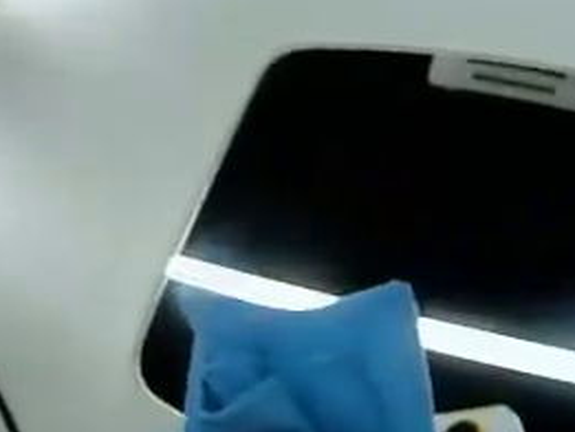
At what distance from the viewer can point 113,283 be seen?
18.7 centimetres

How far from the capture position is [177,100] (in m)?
0.23

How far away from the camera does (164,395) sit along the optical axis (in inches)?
5.90

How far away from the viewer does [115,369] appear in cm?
16.8

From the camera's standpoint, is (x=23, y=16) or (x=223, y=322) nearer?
(x=223, y=322)

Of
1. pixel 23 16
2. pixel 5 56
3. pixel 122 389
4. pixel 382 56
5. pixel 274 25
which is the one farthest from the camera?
pixel 23 16

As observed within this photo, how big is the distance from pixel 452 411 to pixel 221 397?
0.211 feet

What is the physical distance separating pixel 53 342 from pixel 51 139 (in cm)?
13.4

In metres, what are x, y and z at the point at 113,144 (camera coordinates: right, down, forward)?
(-0.090, -0.039, 0.230)

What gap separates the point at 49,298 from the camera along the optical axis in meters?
0.20

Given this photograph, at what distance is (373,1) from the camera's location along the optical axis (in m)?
0.21

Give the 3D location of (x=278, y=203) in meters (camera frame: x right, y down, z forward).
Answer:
(-0.003, -0.004, 0.169)

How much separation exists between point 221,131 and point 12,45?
0.32 meters

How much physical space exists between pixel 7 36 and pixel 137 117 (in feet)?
0.99

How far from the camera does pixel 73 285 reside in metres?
0.20

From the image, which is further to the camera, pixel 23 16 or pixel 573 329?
pixel 23 16

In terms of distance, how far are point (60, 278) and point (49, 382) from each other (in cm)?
5.0

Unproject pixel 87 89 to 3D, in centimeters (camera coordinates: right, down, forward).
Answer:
(-12.6, -8.3, 26.9)

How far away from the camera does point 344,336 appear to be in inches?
4.65

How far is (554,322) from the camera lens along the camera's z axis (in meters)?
0.12

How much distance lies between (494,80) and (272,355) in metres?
0.13

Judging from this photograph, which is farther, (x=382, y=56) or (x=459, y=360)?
(x=382, y=56)

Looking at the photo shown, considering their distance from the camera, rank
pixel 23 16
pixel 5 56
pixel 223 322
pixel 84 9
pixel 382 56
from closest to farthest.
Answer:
pixel 223 322, pixel 382 56, pixel 84 9, pixel 5 56, pixel 23 16
